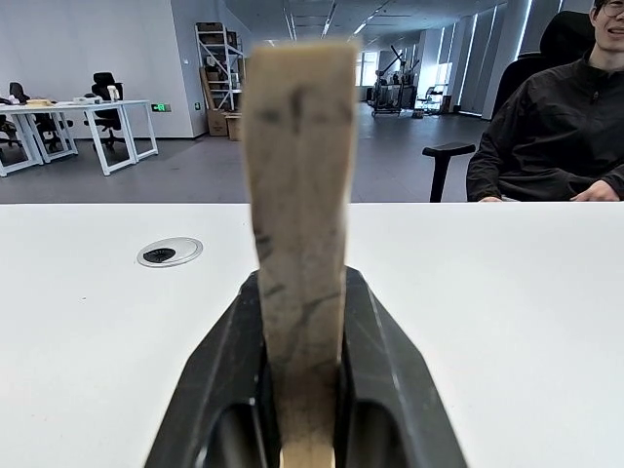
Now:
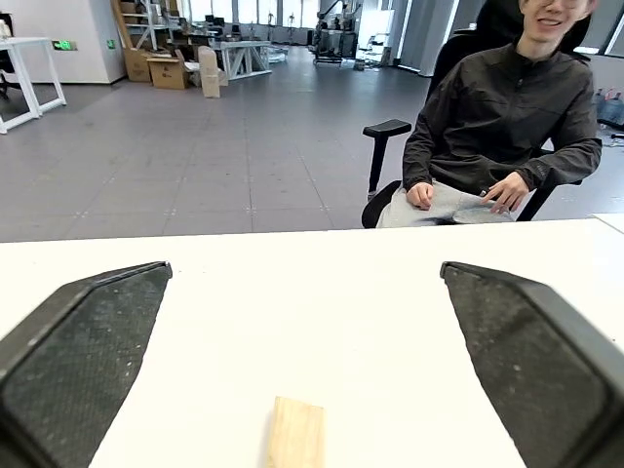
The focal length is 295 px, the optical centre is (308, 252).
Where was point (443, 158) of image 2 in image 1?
[512, 174]
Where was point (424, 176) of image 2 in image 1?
[492, 191]
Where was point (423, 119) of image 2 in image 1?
[488, 138]
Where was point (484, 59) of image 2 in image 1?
[552, 76]
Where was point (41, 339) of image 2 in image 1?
on the gripper
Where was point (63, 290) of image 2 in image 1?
on the gripper
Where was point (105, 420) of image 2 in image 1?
on the gripper
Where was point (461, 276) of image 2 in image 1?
on the gripper
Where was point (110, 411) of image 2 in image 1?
on the gripper
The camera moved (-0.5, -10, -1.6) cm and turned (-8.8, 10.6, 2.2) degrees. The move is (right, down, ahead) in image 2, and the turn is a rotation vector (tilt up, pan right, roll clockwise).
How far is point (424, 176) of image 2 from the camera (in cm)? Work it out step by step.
Match in image 1: (492, 191)
Lens distortion: small
Corrected for the turn = (492, 191) rotated by (8.8, -10.6, -2.2) degrees = (426, 144)
Shift in y = 144 - 176 = -32 px
Pixels from centre = 144 - 252 = -108 px
Depth = (focal length * move down - pixels from centre * move ahead) / shift = (295 * (-10) - (-108) * (-1.6)) / (-32) = (-2950 - 172.8) / (-32) = -3122.8 / (-32) = 97.6 cm
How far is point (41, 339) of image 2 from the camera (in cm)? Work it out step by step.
Match in image 1: it moves with the camera, so can't triangulate
Depth by eye ~ 5.3 cm
